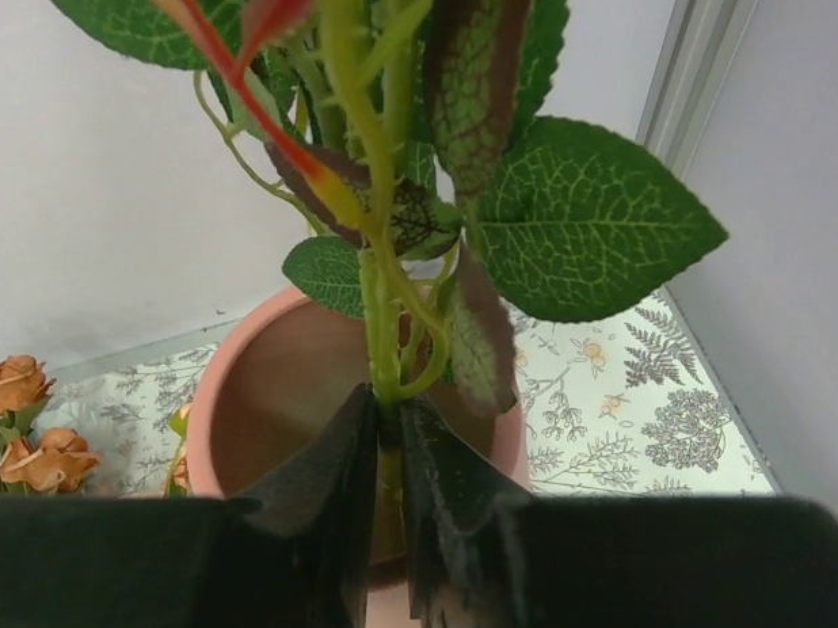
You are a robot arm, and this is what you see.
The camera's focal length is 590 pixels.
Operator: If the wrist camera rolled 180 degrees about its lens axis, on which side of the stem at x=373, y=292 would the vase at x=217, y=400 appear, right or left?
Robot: right
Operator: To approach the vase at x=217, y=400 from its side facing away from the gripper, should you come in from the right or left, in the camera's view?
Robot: left
